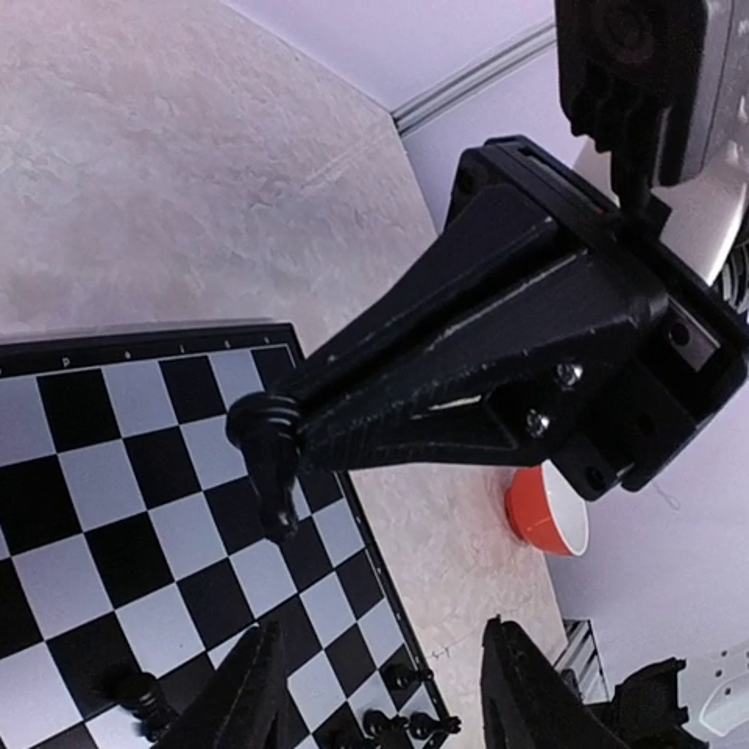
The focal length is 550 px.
approach-axis distance from fingertips to the board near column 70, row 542 (centimetres) = 7
fingers to the pawn near column 425, row 726 forward along the tool axis (centimetres) = 10
the board offset left or right of the jaws (centimetres) = 11 left
